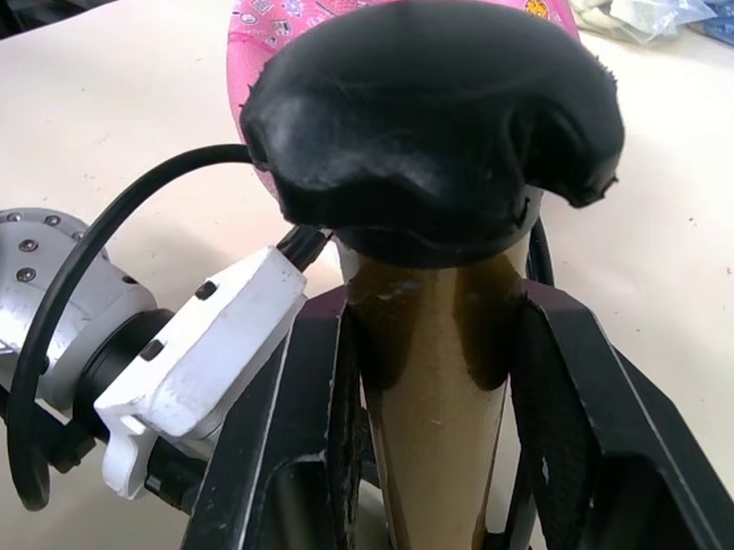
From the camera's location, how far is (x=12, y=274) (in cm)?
16.9

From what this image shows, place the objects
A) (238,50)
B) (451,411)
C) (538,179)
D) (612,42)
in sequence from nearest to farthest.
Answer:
(538,179) < (451,411) < (238,50) < (612,42)

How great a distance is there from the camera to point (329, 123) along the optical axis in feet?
0.194

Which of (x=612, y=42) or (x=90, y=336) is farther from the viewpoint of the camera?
(x=612, y=42)

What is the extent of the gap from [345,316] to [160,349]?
0.067 m

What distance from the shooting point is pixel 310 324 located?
75mm

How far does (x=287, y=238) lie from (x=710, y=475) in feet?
0.360

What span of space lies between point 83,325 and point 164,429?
0.061 meters

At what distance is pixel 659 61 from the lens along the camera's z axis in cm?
39.9

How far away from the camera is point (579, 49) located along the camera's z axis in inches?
2.61

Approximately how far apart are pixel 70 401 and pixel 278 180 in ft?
0.442

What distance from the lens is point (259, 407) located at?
64mm

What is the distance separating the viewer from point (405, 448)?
0.097 m

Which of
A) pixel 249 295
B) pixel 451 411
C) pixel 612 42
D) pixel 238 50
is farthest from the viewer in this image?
pixel 612 42

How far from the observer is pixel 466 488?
0.105 metres

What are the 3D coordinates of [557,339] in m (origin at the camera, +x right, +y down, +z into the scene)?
(0.026, 0.009, 0.069)

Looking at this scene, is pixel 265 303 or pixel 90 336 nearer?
pixel 265 303

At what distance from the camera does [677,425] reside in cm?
6.2

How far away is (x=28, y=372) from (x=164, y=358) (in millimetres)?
46

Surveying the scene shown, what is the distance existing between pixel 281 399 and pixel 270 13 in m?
0.226

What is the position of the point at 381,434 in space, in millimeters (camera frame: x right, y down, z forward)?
(3, 30, 99)

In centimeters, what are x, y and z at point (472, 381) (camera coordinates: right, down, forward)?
(1.7, 1.8, 8.5)

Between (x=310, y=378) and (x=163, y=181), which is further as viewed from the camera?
(x=163, y=181)
